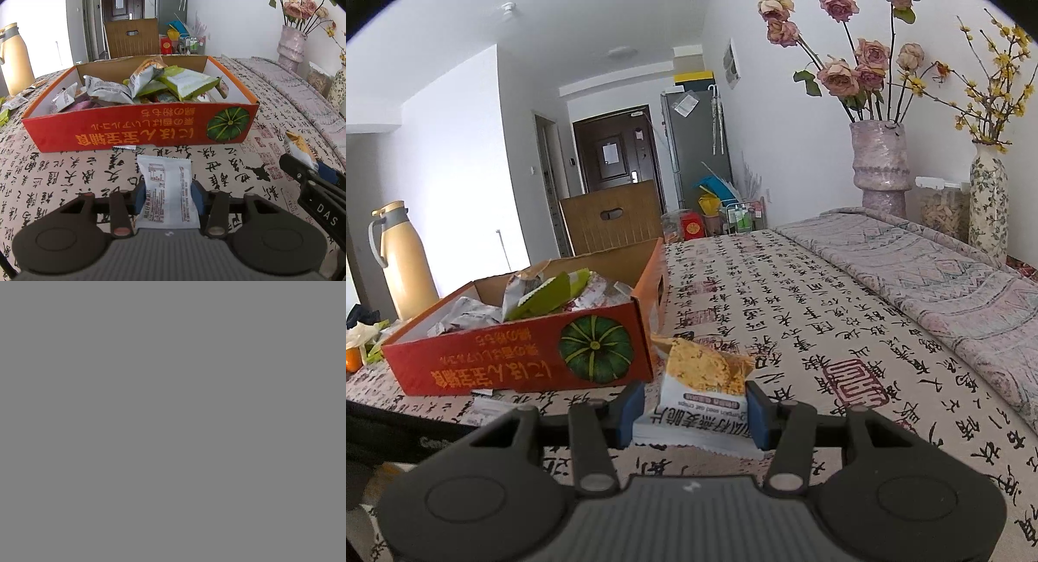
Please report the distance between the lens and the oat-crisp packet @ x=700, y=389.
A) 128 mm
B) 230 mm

A)

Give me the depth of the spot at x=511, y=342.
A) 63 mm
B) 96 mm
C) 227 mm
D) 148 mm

C)

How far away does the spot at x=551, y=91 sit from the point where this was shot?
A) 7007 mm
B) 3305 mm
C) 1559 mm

B)

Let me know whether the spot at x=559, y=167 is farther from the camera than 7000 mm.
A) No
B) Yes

A)

